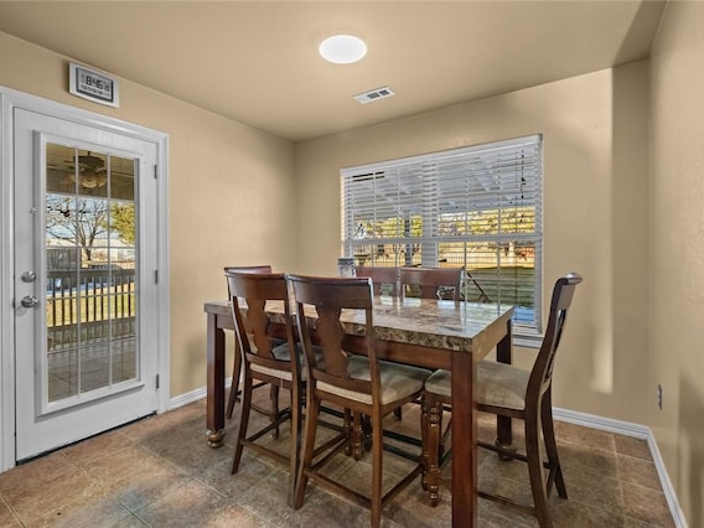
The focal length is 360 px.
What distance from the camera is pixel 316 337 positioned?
175 centimetres

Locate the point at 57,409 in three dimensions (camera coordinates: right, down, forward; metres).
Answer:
(-1.84, 0.91, 2.18)

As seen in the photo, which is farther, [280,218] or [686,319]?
[280,218]

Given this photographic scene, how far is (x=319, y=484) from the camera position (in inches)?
64.2

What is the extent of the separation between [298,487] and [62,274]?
195cm

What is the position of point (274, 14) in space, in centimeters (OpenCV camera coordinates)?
(-41, -132, 190)

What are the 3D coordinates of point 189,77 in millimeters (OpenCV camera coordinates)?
(-1168, -1333, 2535)

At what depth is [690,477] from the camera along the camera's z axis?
154cm

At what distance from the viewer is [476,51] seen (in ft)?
7.51

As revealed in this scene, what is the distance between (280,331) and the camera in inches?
75.7

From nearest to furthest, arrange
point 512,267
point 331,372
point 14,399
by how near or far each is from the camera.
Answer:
point 331,372 → point 14,399 → point 512,267

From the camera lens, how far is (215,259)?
3.21 m

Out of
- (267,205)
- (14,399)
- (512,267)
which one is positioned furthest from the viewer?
(267,205)

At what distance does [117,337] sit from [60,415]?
0.56 m

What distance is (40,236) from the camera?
2.11 metres

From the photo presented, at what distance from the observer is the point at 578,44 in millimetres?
2241

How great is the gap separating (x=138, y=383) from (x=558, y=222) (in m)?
3.32

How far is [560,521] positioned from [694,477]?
0.55 meters

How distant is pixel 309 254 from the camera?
406cm

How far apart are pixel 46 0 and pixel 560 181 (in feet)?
10.7

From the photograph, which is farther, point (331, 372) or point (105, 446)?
point (105, 446)

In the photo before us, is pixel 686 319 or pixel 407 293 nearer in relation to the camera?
pixel 686 319

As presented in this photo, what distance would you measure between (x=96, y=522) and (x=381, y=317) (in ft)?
5.23
